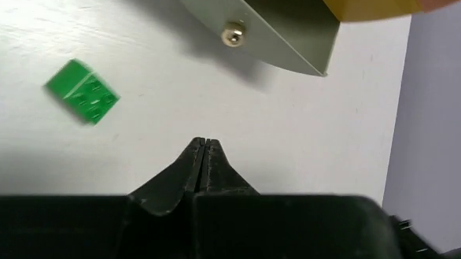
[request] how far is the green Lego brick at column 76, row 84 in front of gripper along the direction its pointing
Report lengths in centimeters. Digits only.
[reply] 8.8
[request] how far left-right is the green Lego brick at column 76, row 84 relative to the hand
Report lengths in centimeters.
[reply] left: 10.7
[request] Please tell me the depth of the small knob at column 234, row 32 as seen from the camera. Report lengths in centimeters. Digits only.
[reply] 28.5
